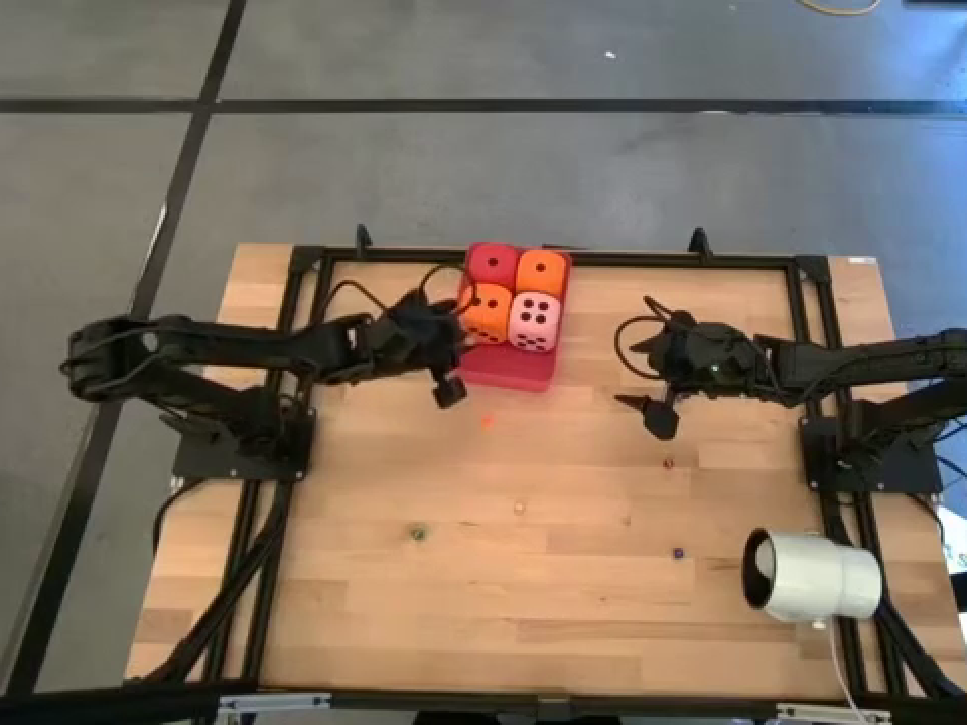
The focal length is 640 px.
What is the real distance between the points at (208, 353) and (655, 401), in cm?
56.3
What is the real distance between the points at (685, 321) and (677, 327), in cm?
1.5
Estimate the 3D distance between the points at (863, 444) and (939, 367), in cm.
22.8
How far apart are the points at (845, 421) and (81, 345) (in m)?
0.967
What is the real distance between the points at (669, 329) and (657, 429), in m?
0.159
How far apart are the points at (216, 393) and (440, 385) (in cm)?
29.8
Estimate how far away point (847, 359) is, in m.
0.769
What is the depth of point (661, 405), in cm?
88.7
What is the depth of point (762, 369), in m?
0.810
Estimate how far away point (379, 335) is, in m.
0.823
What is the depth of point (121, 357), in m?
0.709
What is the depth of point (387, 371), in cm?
88.4
